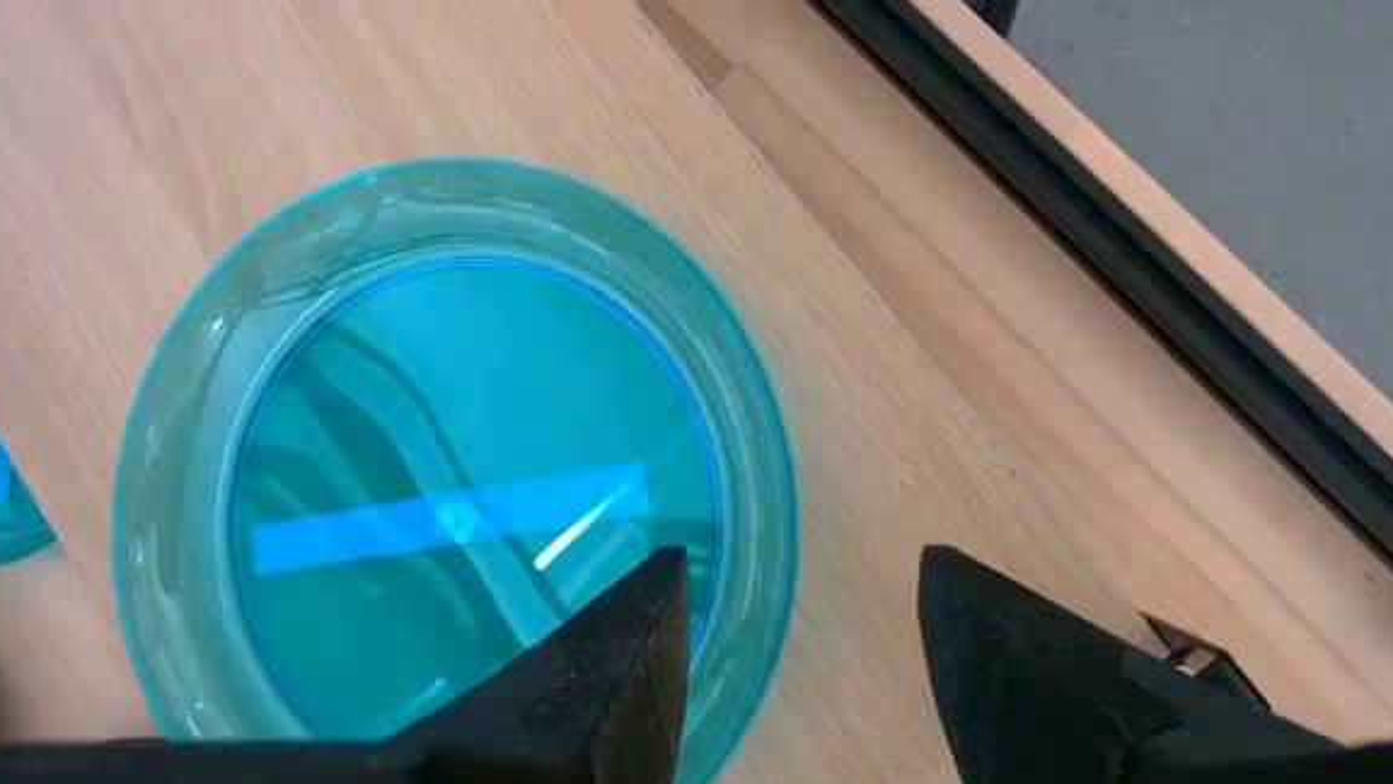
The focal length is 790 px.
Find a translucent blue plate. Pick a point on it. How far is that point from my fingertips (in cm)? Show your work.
Where the fingertips would meet: at (814, 577), depth ≈ 10.9 cm
Translucent blue plate: at (458, 407), depth ≈ 18.0 cm
Forward = object depth − fingertip depth = 18.0 − 10.9 = 7.1 cm
Right of the fingertips ≈ -7.5 cm
Down from the fingertips ≈ -2.7 cm
Total distance = √(forward² + right² + down²) = √(7.1² + (-7.5)² + (-2.7)²) = 10.7 cm
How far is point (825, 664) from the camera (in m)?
0.165
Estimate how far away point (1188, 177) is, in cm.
107.5
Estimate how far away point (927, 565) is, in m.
0.107
